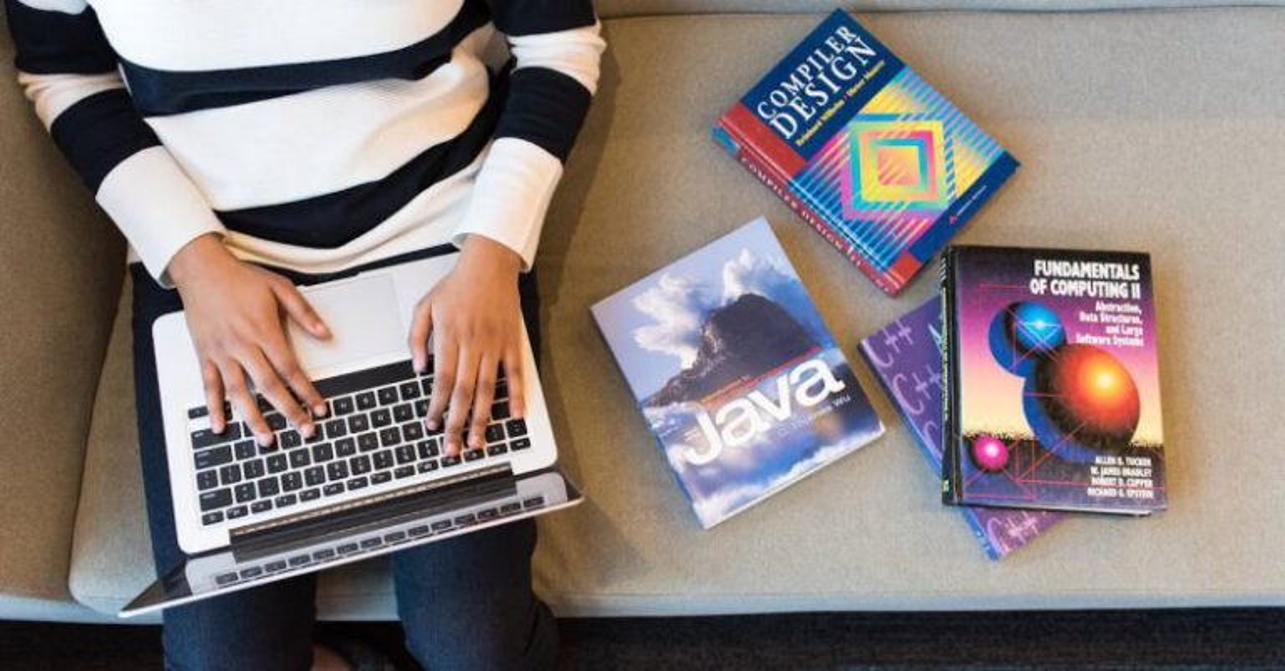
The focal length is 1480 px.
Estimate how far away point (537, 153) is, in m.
1.295
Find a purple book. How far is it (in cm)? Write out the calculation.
Position in the image: (922, 415)
Edge pixels: (889, 325), (1013, 549)
Apparent size = √((1013 - 889)² + (549 - 325)²) = 256 px
Real size ≈ 23.6 cm
Distance = focal length · real size / apparent size = 1480 · 23.6 / 256 = 136.4 cm
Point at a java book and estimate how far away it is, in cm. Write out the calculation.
Position in the image: (737, 373)
Edge pixels: (673, 263), (797, 477)
Apparent size = √((797 - 673)² + (477 - 263)²) = 247 px
Real size ≈ 22.8 cm
Distance = focal length · real size / apparent size = 1480 · 22.8 / 247 = 136.6 cm
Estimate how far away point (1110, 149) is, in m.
1.438
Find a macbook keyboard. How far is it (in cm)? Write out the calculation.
Position in the image: (338, 445)
Edge pixels: (198, 476), (509, 412)
Apparent size = √((509 - 198)² + (476 - 412)²) = 318 px
Real size ≈ 26.5 cm
Distance = focal length · real size / apparent size = 1480 · 26.5 / 318 = 123.3 cm
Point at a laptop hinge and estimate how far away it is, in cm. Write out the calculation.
Position in the image: (363, 507)
Edge pixels: (230, 537), (511, 467)
Apparent size = √((511 - 230)² + (537 - 467)²) = 290 px
Real size ≈ 23.8 cm
Distance = focal length · real size / apparent size = 1480 · 23.8 / 290 = 121.5 cm
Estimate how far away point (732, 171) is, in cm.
145.0
